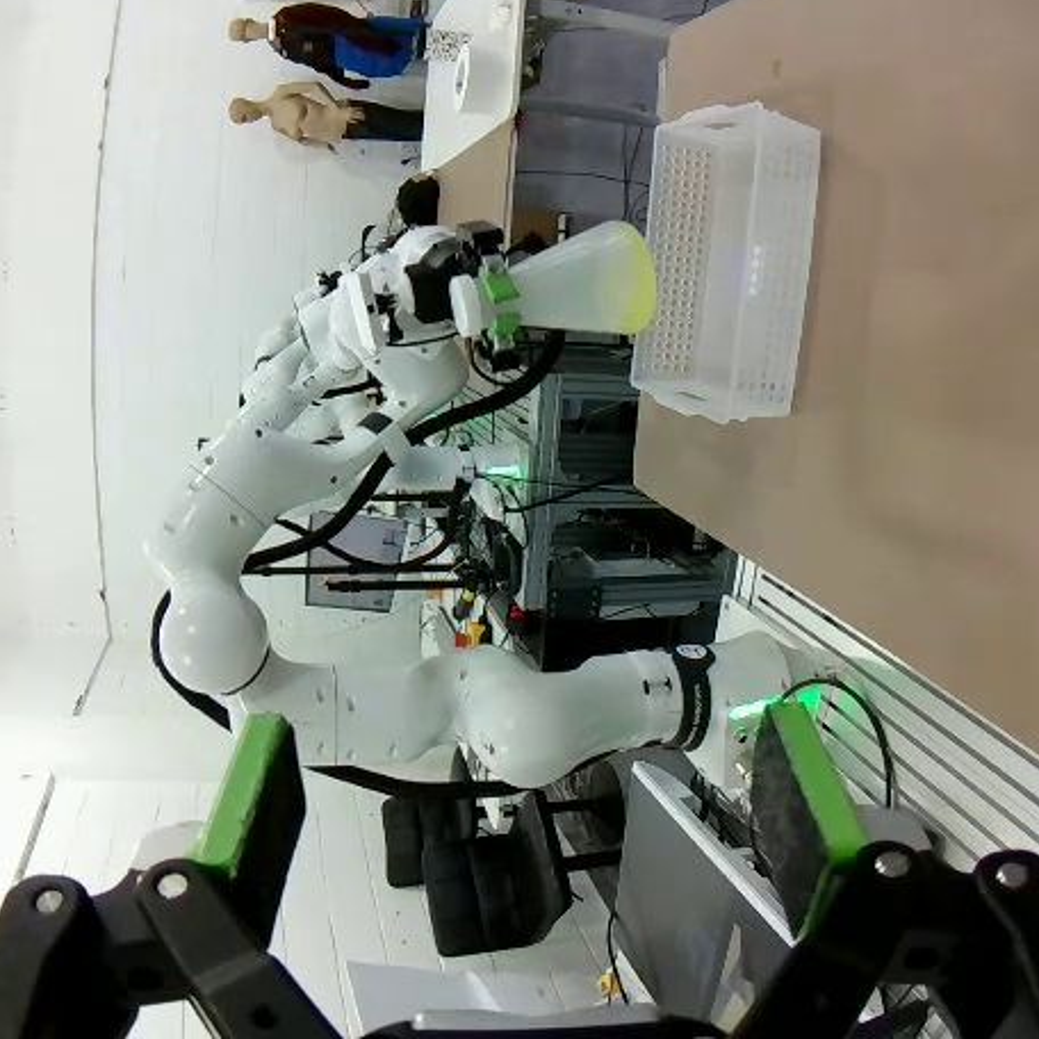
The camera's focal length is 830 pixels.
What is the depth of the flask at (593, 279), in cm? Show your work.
Real size ≈ 12.5 cm
Opposite edges: (511, 279), (655, 279)
Size in the image = 655 − 511 = 144 px
Depth = focal length × real size / size in the image = 830 × 12.5 / 144 = 72.0 cm
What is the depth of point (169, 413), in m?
4.614
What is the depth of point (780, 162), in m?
0.641
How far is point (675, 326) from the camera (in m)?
0.871
